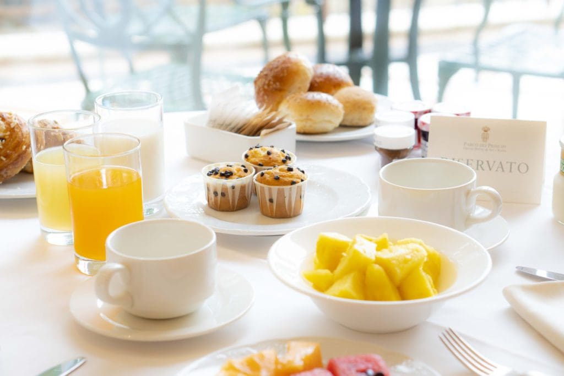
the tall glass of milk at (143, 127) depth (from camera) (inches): 40.6
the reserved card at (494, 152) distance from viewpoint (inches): 41.2
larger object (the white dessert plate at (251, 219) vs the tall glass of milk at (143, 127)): white dessert plate
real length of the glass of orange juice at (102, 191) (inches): 5.0
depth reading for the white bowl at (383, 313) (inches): 30.4
